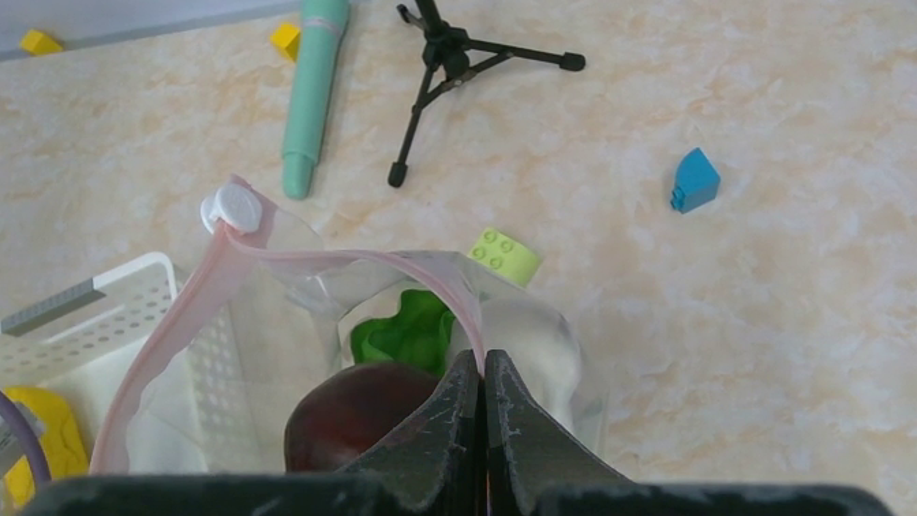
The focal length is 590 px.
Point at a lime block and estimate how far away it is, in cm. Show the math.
Pixel: (505, 254)
Endpoints: (478, 240), (536, 274)
Size in pixels = √((536 - 478)² + (274 - 240)²) = 67 px
True size ≈ 5.2 cm
Distance = focal length × true size / size in pixels = 590 × 5.2 / 67 = 45.8 cm
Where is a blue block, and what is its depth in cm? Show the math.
Pixel: (693, 180)
Endpoints: (671, 206), (711, 165)
Size in pixels = √((711 - 671)² + (206 - 165)²) = 57 px
True size ≈ 4.1 cm
Distance = focal length × true size / size in pixels = 590 × 4.1 / 57 = 42.4 cm
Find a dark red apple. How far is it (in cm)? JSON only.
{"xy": [344, 412], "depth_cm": 19.8}
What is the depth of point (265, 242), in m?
0.178
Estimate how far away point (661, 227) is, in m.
0.460
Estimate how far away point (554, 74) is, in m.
0.528
